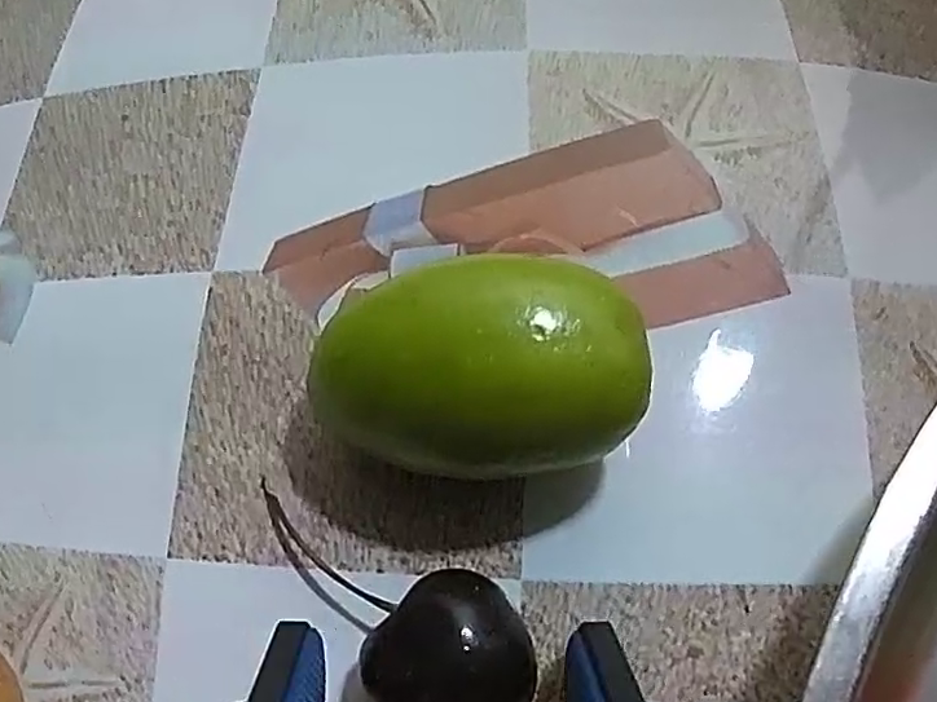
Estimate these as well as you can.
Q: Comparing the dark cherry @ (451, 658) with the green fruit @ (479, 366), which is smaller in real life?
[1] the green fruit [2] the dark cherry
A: 2
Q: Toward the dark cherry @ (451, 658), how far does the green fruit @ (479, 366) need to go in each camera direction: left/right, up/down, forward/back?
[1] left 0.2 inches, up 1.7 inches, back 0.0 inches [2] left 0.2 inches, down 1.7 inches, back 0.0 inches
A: 2
